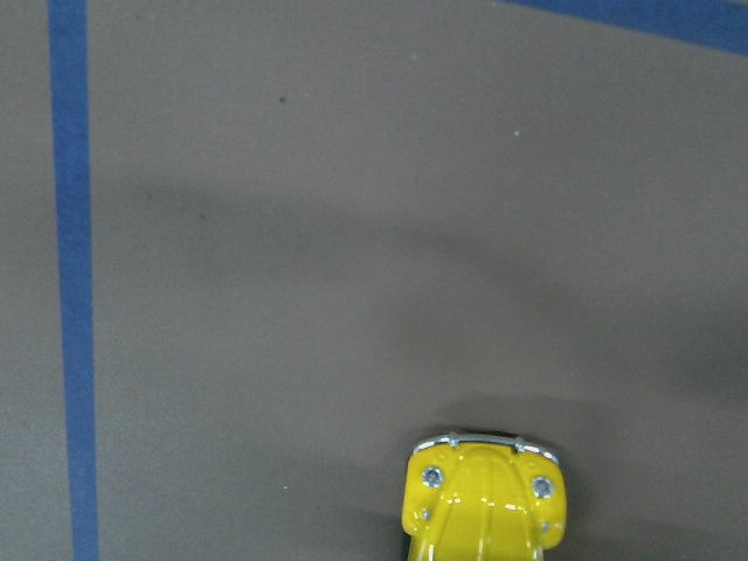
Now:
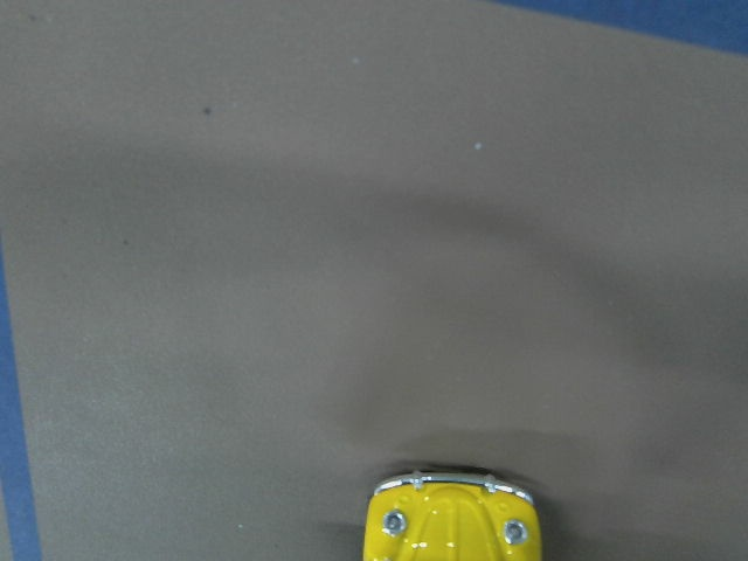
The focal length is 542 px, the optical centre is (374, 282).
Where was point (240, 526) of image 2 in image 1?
[284, 488]
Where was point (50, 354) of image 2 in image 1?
[125, 318]
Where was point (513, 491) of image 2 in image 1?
[540, 451]
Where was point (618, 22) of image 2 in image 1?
[640, 27]
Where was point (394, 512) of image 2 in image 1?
[432, 468]
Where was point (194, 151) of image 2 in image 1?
[268, 134]
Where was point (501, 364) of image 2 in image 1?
[532, 332]
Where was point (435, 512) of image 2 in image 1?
[469, 469]
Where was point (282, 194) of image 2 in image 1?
[342, 174]
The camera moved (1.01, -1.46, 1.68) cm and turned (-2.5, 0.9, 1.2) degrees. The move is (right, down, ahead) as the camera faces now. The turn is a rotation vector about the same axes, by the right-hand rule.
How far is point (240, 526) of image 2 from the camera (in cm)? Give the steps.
In image 1: (284, 488)
Lens distortion: small
Corrected for the turn = (284, 488) rotated by (2.5, -0.9, -1.2) degrees = (281, 464)
Shift in y = 464 − 526 = -62 px
Pixels from centre = 464 − 282 = 182 px
Depth = (focal length × move down − pixels from centre × move ahead) / shift = (542 × (-1.46) − 182 × 1.68) / (-62) = (-791.32 − 305.76) / (-62) = -1097.08 / (-62) = 17.7 cm
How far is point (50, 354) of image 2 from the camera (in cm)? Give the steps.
In image 1: (125, 318)
Lens distortion: small
Corrected for the turn = (125, 318) rotated by (2.5, -0.9, -1.2) degrees = (116, 300)
Shift in x = 116 − 50 = 66 px
Pixels from centre = 116 − 374 = -258 px
Depth = (focal length × move right − pixels from centre × move ahead) / shift = (542 × 1.01 − (-258) × 1.68) / 66 = (547.42 − (-433.44)) / 66 = 980.86 / 66 = 14.9 cm
